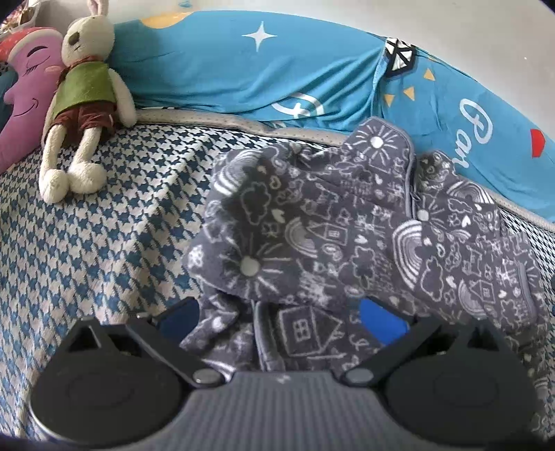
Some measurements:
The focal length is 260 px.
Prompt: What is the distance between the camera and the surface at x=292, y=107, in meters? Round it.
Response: ~0.34 m.

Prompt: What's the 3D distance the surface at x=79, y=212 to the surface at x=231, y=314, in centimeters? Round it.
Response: ~21 cm.

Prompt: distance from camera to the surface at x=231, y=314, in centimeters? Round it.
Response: ~17 cm.

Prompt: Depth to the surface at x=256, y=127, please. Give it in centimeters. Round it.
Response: ~34 cm.

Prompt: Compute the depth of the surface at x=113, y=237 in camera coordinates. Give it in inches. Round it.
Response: ~8 in.

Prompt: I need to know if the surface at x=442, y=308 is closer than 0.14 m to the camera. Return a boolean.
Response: False

